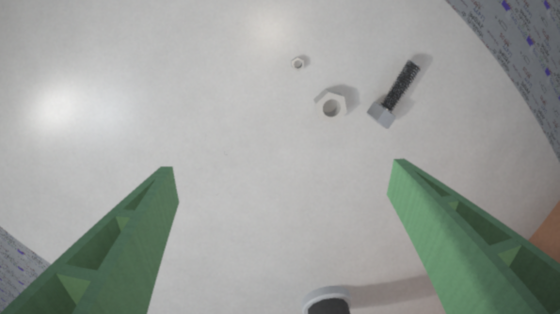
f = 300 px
Relative to my fingertips, how far to the side is the nut at (301, 65) in inches? Best guess: 1.5 inches right.
Relative to my fingertips, how far to the side is the spot at pixel (327, 168) in inches? Best guess: 3.0 inches right.
Relative to my fingertips, how far to the side is the bolt at (396, 92) in inches? Best guess: 5.6 inches right.
Relative to my fingertips, how far to the side is the nut at (335, 112) in inches? Best guess: 3.1 inches right.
Relative to my fingertips, how far to the side is the spot at pixel (31, 17) in inches? Best guess: 11.9 inches left.
Relative to my fingertips, how far to the side is the spot at pixel (109, 75) in inches? Best guess: 7.2 inches left.
Along the tool's pointing axis, how far past the tip is the spot at pixel (109, 75) in inches? Around 9.2 inches forward.
How far off is the bolt at (396, 92) from whoever took this picture in inches? That's 11.7 inches.
